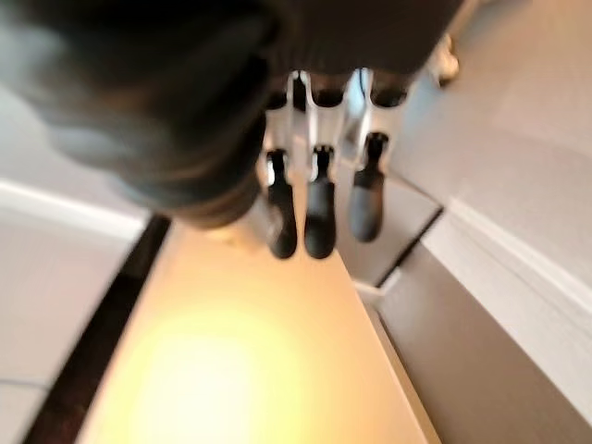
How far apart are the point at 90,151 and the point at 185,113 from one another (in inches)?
1.05

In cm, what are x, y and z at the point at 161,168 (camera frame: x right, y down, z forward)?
(-3.2, -1.8, 7.8)

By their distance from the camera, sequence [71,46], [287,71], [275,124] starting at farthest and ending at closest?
[275,124] → [287,71] → [71,46]

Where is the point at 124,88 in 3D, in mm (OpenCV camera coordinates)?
(-34, -32, 63)

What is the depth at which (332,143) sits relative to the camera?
0.132 meters

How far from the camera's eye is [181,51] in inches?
1.72

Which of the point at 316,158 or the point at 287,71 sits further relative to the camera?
the point at 316,158

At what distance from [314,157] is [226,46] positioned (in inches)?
3.81

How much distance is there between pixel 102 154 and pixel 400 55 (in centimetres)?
7.9

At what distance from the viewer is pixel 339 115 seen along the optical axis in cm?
12.5

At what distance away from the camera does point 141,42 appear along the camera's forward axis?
4.1 cm

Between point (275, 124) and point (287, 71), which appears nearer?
point (287, 71)

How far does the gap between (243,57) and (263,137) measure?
2.29 inches

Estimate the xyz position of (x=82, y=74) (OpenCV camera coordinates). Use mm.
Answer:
(-40, -33, 59)

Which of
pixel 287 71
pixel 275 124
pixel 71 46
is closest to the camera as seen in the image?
pixel 71 46

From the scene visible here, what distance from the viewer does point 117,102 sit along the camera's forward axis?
0.214 feet

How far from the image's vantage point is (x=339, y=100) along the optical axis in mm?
117

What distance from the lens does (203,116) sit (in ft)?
0.207

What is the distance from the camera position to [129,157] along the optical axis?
7.9cm

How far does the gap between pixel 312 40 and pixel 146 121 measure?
0.044 metres

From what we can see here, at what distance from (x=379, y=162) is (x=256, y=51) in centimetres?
10.2

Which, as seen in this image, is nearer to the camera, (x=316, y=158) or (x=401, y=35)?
(x=401, y=35)

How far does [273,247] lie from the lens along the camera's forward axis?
14.4 centimetres
